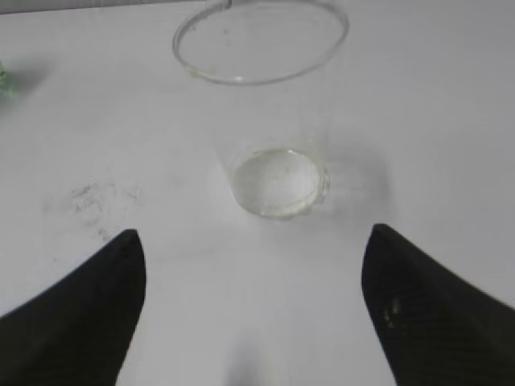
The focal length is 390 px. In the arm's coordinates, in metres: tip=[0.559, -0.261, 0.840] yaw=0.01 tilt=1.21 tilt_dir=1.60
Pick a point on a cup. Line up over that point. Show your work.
Cup: at (270, 121)
Spot straight below the gripper: (263, 347)
Gap right in the picture ≈ 0.008 m
Gap up in the picture ≈ 0.064 m
Picture right, in the arm's axes = (cos(yaw), sin(yaw)) = (cos(0.01), sin(0.01)) = (1.000, 0.010)
Picture up, in the arm's axes = (-sin(yaw), cos(yaw)) = (-0.010, 1.000)
Move = gap right × picture right + gap up × picture up = 0.008 × (1.000, 0.010) + 0.064 × (-0.010, 1.000) = (0.007, 0.064) m
Goal = tip + move = (0.559, -0.261) + (0.007, 0.064) = (0.566, -0.197) m
Length of the move = √(0.007² + 0.064²) = 0.064 m
Lined up before the move (within 0.02 m)? 0.064 ≥ 0.02, so no
